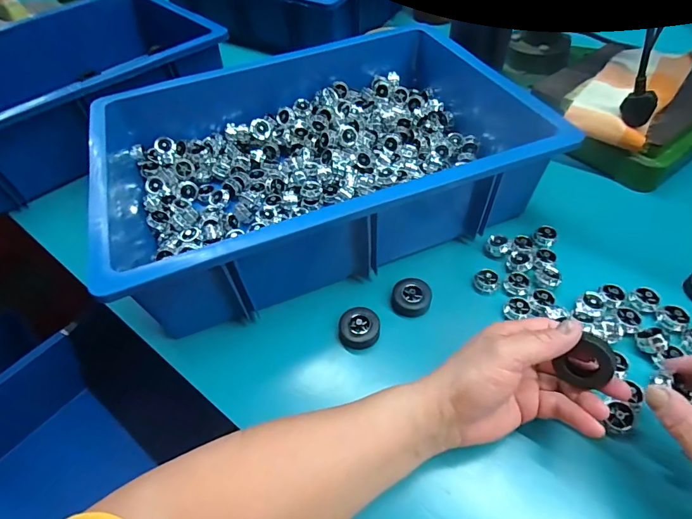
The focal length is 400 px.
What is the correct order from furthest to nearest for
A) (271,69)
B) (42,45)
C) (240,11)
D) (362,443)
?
(42,45), (240,11), (271,69), (362,443)

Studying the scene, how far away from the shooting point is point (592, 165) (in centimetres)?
50.5

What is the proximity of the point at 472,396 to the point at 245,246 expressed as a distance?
0.194 metres

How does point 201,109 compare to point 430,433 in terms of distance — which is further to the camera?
point 201,109

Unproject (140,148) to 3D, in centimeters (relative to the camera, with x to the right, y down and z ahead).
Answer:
(-25.6, -13.9, 49.8)

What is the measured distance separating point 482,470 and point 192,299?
0.887ft

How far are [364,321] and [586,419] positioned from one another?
18.3 centimetres

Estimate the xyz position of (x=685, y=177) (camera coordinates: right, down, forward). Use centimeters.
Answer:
(43.9, -10.6, 51.5)

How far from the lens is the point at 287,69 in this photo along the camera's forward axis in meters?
0.546

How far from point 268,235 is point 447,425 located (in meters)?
0.189

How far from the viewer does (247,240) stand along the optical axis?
31.1 cm

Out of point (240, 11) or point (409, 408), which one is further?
point (240, 11)

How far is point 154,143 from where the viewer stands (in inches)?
20.10

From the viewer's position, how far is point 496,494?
0.295 m

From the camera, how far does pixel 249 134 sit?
53.7 centimetres

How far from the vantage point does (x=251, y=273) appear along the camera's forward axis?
0.338 meters

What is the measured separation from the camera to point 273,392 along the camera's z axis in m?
0.479

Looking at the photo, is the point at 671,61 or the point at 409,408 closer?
the point at 409,408

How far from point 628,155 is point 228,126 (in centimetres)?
50.7

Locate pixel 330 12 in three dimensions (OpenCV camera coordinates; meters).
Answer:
(-0.026, -0.411, 0.665)

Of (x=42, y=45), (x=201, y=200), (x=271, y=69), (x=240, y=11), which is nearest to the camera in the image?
(x=201, y=200)

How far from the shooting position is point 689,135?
1.597 feet

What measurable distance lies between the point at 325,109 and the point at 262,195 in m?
0.162
